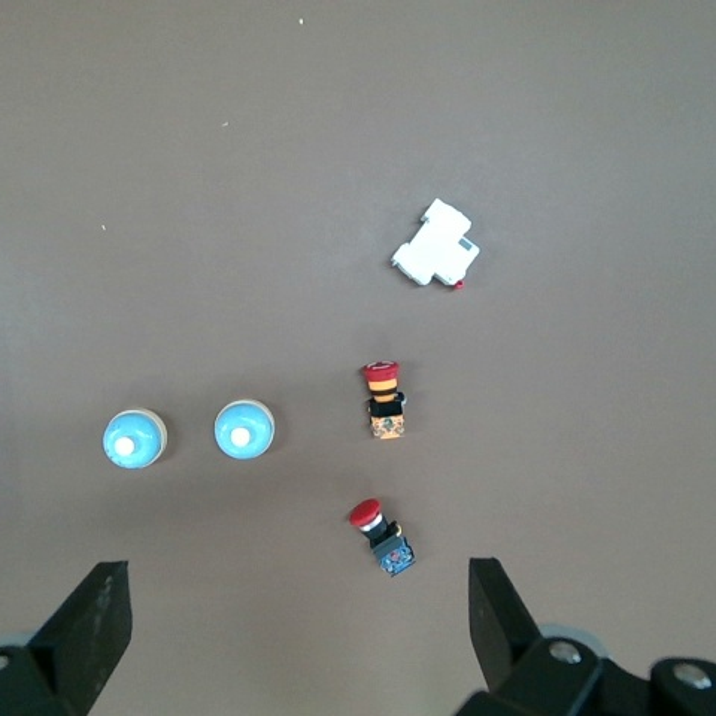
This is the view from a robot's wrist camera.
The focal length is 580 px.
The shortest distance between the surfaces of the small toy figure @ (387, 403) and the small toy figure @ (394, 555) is 70 millimeters.
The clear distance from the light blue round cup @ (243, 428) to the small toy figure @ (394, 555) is 115 millimeters.
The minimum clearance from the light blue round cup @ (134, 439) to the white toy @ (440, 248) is 291 millimeters.
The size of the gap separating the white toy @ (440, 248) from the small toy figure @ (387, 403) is 83 millimeters.
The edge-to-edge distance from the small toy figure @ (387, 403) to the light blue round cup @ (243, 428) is 100 millimeters.
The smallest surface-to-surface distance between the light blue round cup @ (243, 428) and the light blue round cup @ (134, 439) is 56 millimeters.
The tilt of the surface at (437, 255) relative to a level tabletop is 1°.
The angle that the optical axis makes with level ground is 84°.
